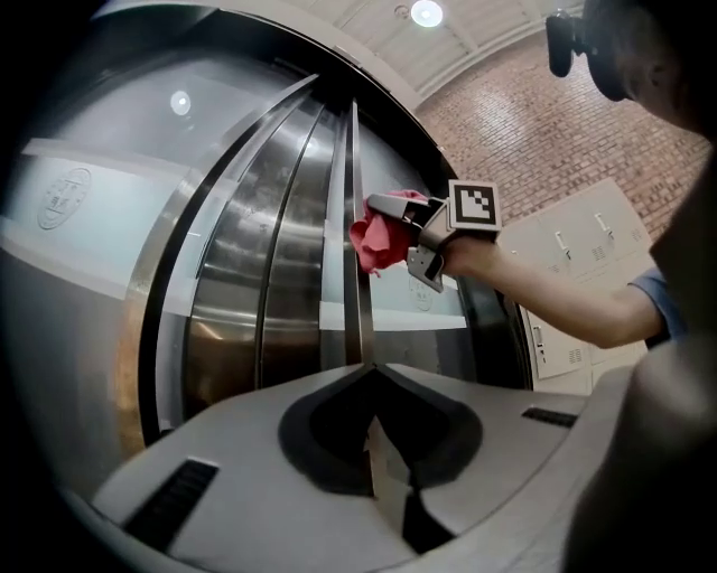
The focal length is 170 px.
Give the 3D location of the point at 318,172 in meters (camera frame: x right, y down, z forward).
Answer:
(-0.118, -0.278, 0.369)

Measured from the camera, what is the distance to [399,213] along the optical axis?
0.737 ft

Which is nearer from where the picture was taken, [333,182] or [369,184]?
[333,182]

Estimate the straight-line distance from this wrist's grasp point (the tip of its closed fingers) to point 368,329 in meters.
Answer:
0.11

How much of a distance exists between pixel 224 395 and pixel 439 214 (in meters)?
0.34

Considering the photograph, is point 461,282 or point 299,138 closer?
point 299,138

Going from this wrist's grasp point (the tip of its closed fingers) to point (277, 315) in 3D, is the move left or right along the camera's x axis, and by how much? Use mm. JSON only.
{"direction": "left", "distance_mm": 132}

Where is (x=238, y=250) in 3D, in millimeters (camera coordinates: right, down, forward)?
(-185, -49, 208)

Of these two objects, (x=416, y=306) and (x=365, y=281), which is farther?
(x=416, y=306)

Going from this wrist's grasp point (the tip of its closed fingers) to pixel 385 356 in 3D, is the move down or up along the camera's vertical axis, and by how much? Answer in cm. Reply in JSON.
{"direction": "down", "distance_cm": 10.4}

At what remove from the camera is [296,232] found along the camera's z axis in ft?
0.93

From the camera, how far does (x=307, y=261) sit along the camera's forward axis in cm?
27.9

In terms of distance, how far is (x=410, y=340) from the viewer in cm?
42.1

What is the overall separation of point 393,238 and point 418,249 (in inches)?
1.74

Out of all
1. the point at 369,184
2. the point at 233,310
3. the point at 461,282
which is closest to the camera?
the point at 233,310

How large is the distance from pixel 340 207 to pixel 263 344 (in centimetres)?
32.2

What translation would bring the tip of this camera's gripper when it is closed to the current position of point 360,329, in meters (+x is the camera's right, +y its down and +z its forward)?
(-0.015, 0.007, 0.105)

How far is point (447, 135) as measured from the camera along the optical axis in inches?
66.97

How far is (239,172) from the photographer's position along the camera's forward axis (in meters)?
0.23

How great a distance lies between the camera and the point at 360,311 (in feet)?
0.73

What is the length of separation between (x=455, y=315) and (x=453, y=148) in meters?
2.18

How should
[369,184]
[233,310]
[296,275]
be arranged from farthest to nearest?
[369,184] → [296,275] → [233,310]

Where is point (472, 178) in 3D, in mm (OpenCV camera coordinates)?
(1100, -1094, 1412)

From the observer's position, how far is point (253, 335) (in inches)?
7.46

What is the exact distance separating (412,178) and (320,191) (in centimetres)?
79.7

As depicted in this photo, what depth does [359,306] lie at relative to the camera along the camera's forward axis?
0.742ft

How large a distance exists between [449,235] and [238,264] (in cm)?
28.5
